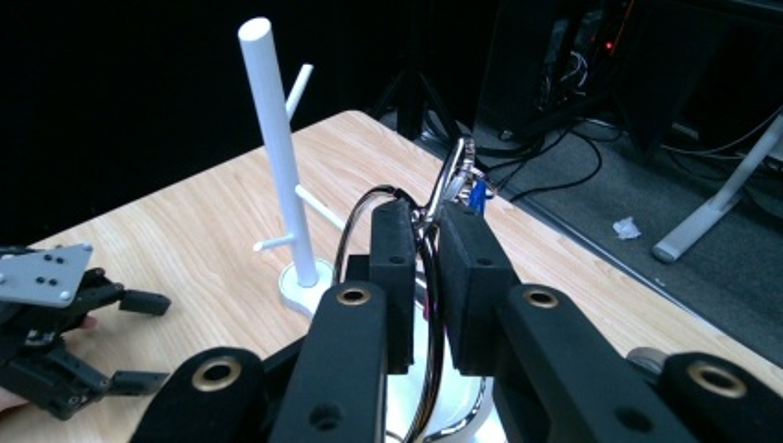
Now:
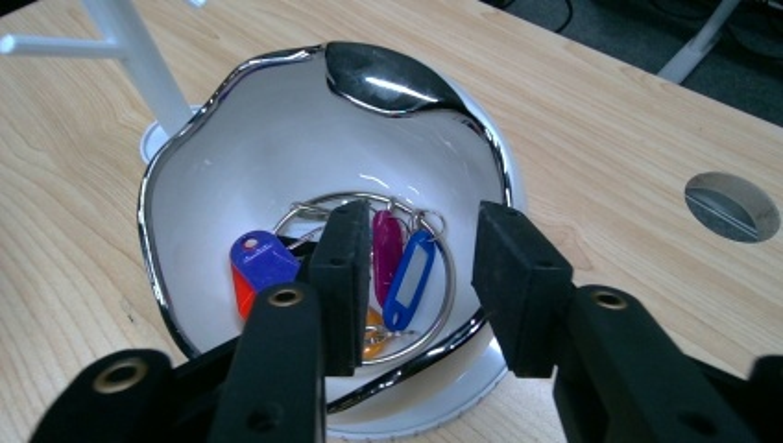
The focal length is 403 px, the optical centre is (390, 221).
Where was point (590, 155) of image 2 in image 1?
hidden
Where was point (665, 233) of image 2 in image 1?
hidden
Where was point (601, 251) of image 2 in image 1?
hidden
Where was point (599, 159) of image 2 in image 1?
hidden
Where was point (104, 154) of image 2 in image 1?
[252, 280]
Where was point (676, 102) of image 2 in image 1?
[630, 292]
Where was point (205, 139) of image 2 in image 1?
hidden
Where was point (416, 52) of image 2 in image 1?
hidden
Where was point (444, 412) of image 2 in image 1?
out of view
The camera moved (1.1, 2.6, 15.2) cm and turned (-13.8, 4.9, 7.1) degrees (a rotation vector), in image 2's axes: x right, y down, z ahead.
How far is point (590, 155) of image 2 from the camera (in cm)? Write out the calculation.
Same point in image 1: hidden, so can't triangulate
Depth: about 25.6 cm
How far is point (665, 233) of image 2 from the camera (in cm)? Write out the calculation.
Same point in image 1: hidden, so can't triangulate
Depth: about 22.6 cm
